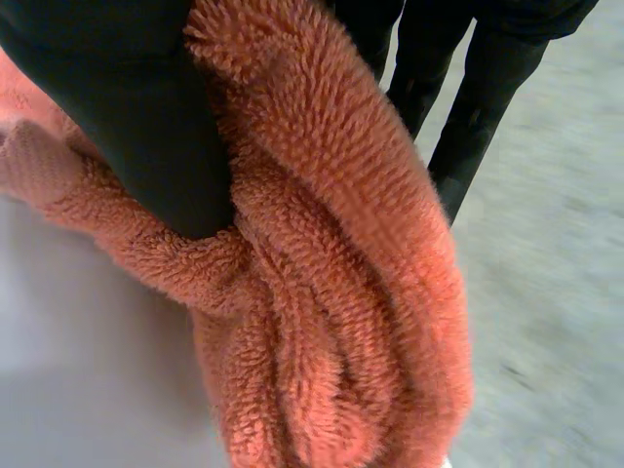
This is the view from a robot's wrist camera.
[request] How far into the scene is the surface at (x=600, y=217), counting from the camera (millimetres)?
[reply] Around 382 mm
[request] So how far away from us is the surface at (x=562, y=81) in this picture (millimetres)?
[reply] Around 422 mm
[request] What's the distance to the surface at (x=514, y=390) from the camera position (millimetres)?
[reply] Around 388 mm
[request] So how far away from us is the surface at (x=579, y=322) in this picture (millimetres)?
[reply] Around 374 mm
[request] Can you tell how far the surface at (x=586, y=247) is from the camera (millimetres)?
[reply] Around 383 mm
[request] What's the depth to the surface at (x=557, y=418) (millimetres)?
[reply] Around 368 mm
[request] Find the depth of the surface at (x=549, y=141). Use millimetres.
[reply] Around 416 mm
